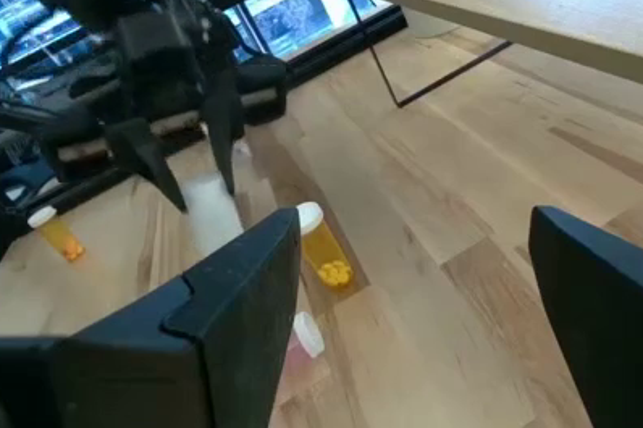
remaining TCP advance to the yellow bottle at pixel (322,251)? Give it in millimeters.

approx. 198 millimeters

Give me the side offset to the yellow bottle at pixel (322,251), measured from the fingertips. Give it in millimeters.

left: 45 millimeters

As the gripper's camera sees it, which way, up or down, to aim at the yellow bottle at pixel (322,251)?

down

